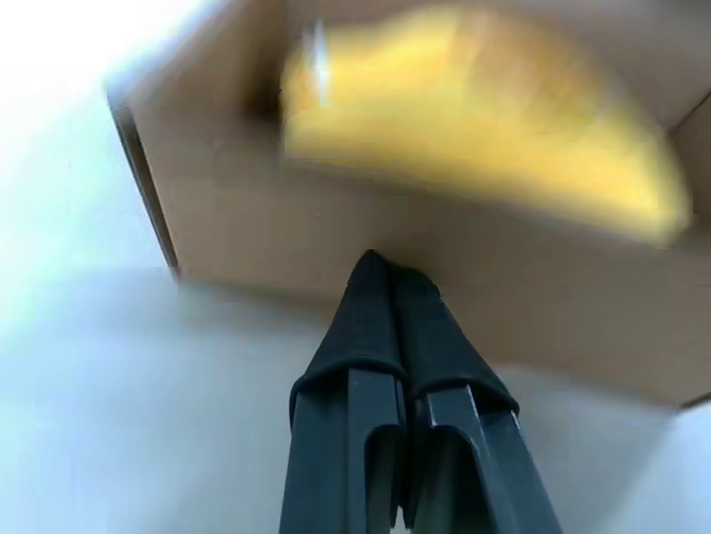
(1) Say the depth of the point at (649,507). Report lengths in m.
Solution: 0.107
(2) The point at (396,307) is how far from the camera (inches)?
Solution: 2.9
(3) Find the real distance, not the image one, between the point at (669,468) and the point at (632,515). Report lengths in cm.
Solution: 1.7
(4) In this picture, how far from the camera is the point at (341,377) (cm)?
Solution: 6.0
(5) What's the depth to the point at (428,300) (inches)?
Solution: 2.9
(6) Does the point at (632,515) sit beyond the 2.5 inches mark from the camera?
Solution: Yes.
